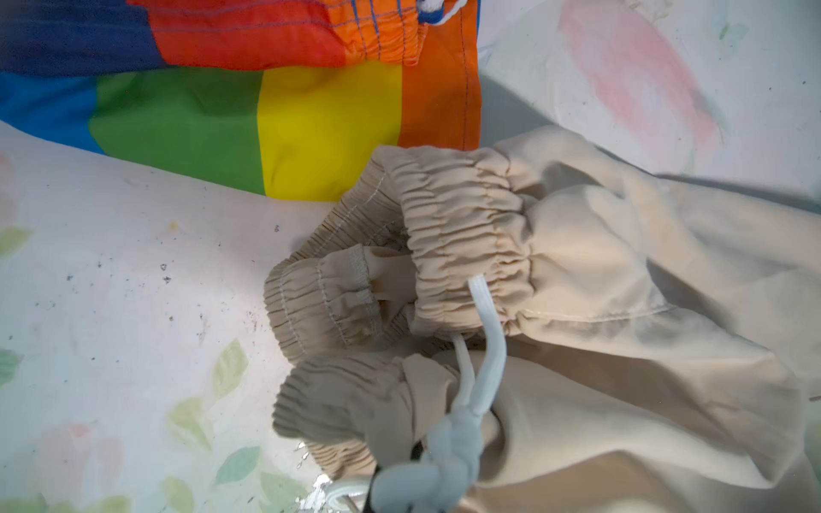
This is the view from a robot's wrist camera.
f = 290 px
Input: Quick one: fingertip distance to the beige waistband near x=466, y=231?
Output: 73 millimeters.
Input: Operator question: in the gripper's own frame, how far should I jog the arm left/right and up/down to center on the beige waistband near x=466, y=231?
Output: Right: 26 millimeters, up: 53 millimeters.
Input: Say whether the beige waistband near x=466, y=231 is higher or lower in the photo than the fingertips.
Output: Higher.
